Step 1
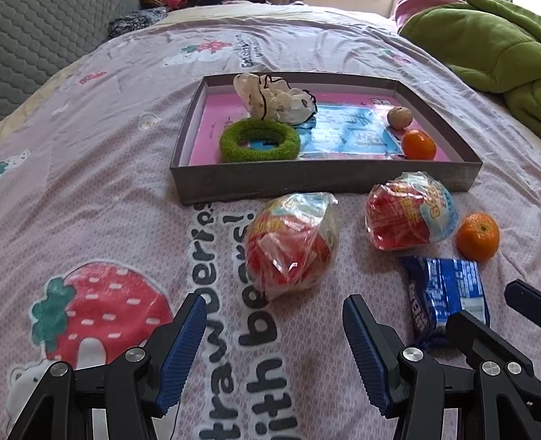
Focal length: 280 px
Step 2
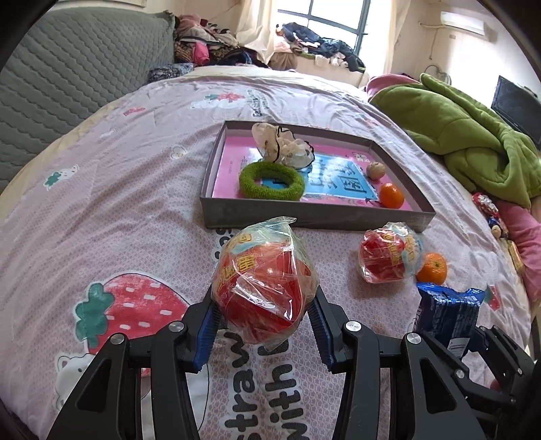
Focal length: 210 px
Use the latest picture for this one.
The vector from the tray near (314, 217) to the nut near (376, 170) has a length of 17 centimetres.
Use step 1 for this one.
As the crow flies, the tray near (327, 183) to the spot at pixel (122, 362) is 20 centimetres.
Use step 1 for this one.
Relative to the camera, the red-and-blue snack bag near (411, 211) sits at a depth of 16 centimetres.
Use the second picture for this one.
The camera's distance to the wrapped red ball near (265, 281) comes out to 8 centimetres.
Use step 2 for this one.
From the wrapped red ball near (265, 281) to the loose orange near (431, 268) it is 20 centimetres.
